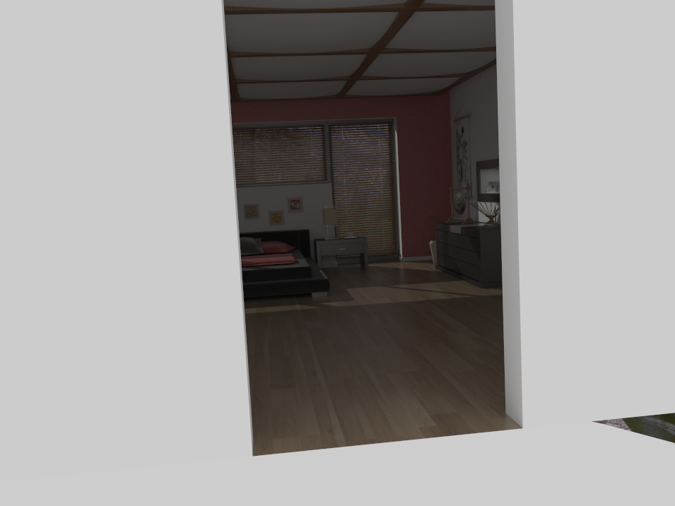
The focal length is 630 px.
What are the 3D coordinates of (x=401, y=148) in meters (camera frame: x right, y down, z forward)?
(0.92, -1.52, 9.06)

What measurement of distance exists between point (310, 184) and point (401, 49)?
130 inches

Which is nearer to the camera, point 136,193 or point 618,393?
point 136,193

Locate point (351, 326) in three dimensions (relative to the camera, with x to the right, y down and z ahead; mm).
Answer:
(114, 595, 5050)

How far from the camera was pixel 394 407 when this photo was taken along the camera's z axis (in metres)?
3.16

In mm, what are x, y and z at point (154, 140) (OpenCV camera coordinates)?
(-726, -447, 2493)

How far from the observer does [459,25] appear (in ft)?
16.1

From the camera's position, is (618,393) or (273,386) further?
(273,386)

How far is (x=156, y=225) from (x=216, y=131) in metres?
0.45

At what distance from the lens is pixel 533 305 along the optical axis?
9.02ft

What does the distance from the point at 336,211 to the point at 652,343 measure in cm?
607

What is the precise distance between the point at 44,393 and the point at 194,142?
1.18m

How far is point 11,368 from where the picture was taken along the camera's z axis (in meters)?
2.51

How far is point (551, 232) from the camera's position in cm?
273

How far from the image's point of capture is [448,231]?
301 inches

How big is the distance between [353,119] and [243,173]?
1757 millimetres

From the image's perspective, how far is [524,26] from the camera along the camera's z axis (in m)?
2.63

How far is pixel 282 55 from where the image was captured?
5.79 meters

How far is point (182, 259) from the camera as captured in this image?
8.37ft

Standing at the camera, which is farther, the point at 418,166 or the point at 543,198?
the point at 418,166

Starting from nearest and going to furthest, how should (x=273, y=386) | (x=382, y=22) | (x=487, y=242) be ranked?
(x=273, y=386) < (x=382, y=22) < (x=487, y=242)

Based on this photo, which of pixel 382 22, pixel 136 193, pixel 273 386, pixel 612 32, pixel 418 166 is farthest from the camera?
pixel 418 166

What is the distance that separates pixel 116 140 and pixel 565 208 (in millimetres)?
1893
